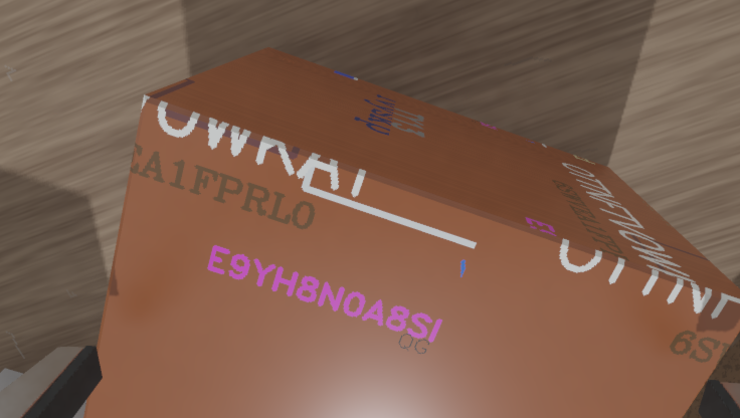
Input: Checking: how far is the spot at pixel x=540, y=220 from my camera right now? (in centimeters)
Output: approx. 10.5 cm
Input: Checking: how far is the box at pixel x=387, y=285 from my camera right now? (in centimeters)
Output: approx. 10.5 cm
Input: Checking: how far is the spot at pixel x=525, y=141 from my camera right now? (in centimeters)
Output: approx. 17.5 cm
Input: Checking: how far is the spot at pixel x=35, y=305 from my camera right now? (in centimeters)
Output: approx. 21.6 cm
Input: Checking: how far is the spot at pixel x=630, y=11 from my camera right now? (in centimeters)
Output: approx. 16.7 cm
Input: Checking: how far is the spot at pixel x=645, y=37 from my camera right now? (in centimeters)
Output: approx. 16.9 cm
